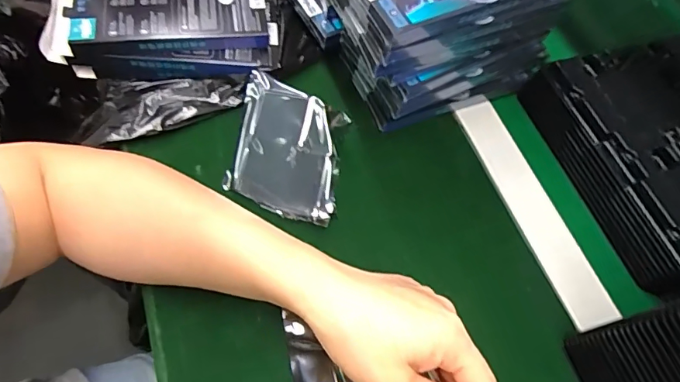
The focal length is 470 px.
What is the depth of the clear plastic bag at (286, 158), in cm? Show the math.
Opposite edges: (301, 90), (271, 213)
True size ≈ 10.3 cm
Size in pixels = √((301 - 271)² + (213 - 90)²) = 127 px
Distance = focal length × true size / size in pixels = 470 × 10.3 / 127 = 38.1 cm
